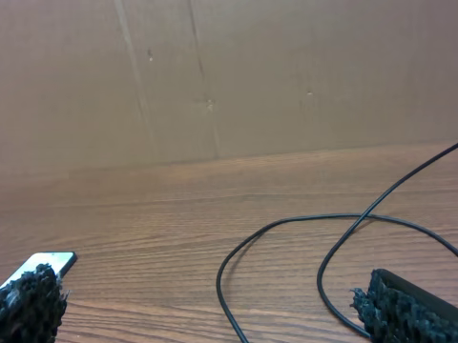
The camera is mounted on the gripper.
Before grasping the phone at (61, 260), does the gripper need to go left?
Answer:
Yes.
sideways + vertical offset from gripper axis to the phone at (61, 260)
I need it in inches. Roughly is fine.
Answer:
Move 9 in to the left and 8 in down.
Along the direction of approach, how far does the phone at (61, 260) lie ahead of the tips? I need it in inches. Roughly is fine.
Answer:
10 in ahead.
